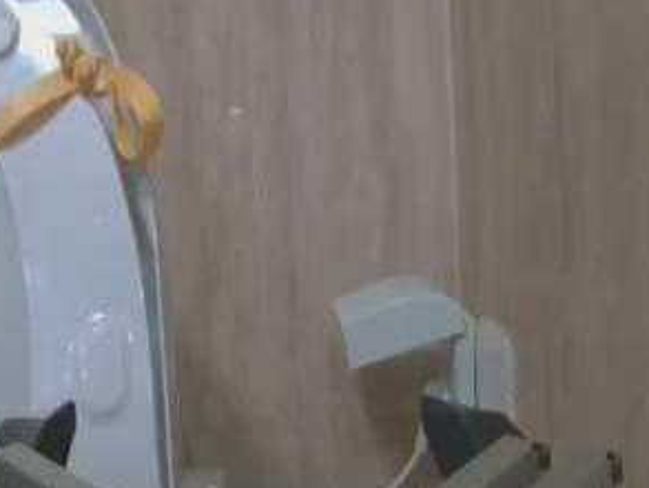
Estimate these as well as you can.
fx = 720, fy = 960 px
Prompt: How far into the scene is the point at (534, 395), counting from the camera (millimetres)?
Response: 687

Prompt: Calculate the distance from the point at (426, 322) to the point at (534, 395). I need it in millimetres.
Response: 115

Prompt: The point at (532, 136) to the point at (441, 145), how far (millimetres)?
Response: 112

